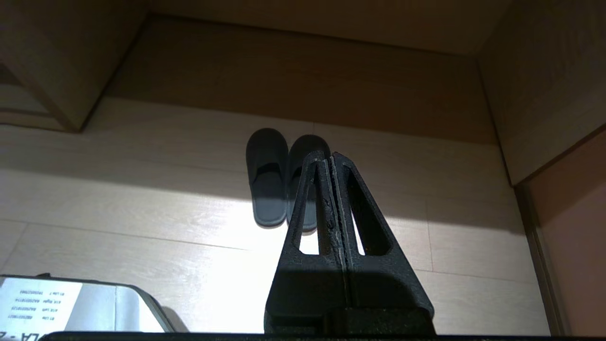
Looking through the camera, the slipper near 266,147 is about seventy-seven centimetres away.
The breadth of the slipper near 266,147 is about nine centimetres.
